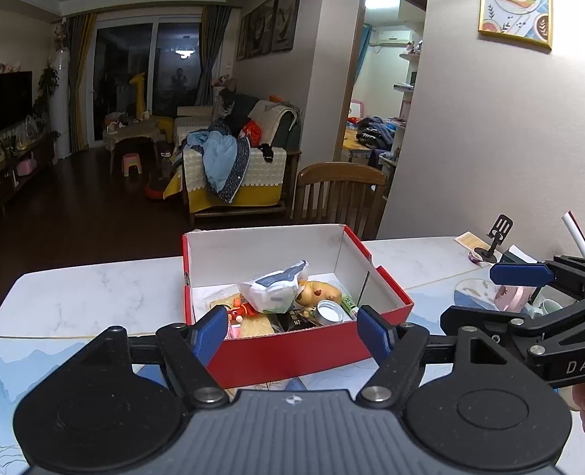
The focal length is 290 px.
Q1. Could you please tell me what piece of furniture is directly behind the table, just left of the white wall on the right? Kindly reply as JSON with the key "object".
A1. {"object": "wooden chair"}

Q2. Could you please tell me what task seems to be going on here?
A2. Packing or unpacking a box

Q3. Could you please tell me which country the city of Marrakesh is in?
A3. Morocco

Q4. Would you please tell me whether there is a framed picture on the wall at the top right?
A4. Yes, there is

Q5. How far does the wooden chair located at x=338, y=194 sit from the red cardboard box located at x=296, y=356?
A5. 41.7 inches

